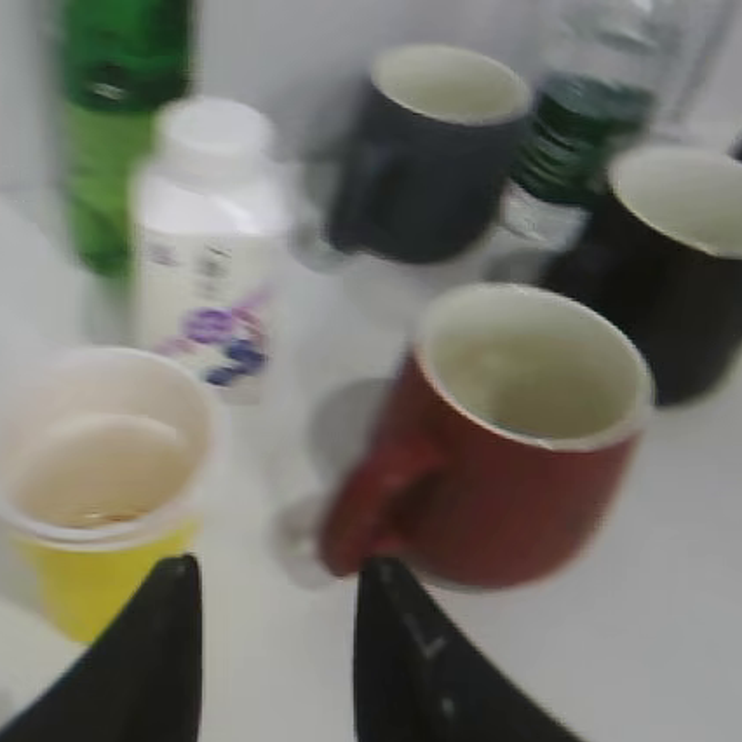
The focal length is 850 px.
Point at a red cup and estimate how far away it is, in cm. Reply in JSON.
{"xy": [507, 445], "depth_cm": 26.1}
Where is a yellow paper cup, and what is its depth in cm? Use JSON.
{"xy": [100, 486], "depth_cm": 28.5}
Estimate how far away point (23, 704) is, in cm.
27.4
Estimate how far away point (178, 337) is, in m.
0.337
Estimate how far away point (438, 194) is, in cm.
41.6
